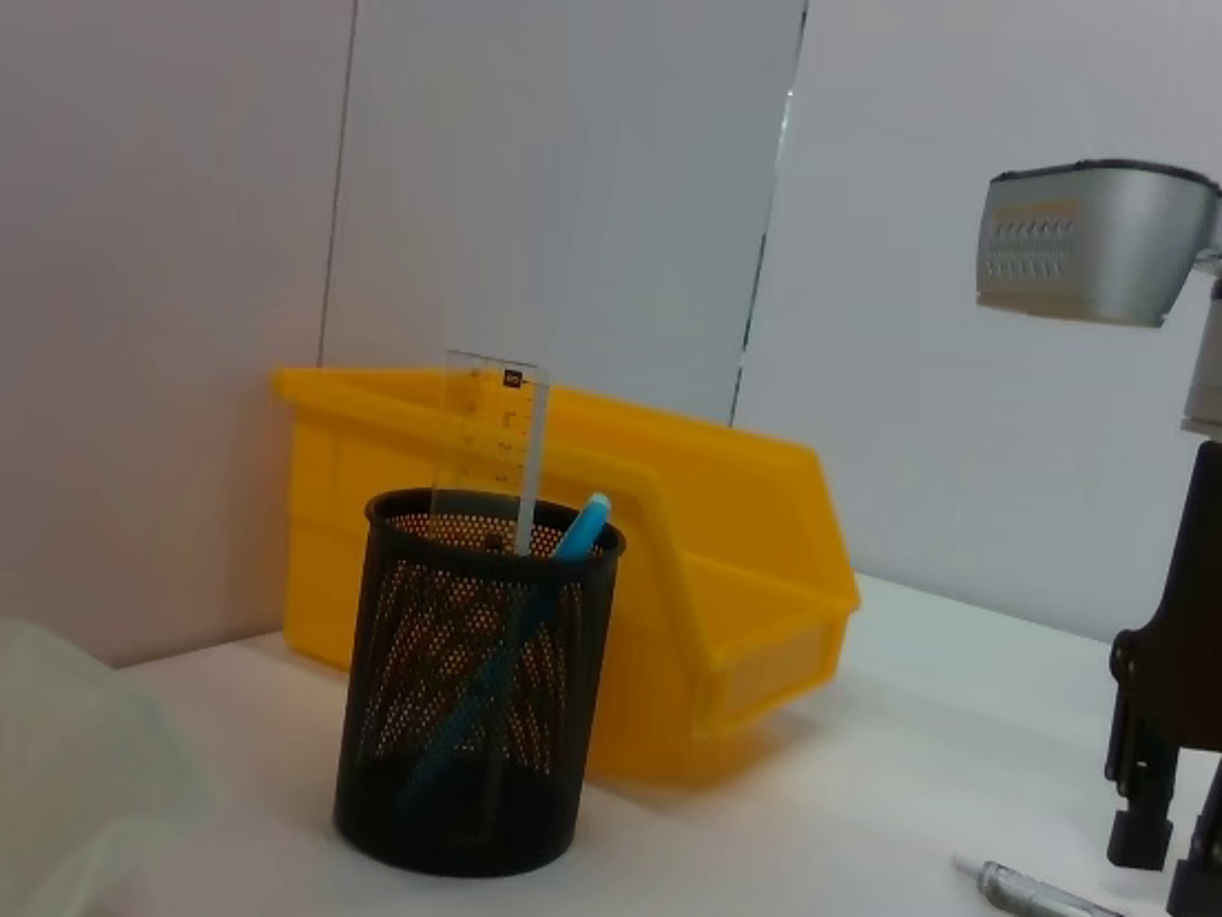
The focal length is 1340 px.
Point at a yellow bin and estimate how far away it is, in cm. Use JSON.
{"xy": [736, 588], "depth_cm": 59.6}
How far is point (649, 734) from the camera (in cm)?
48.8
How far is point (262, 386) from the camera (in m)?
0.565
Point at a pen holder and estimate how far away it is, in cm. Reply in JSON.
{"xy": [479, 641], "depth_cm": 40.1}
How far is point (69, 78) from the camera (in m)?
0.456
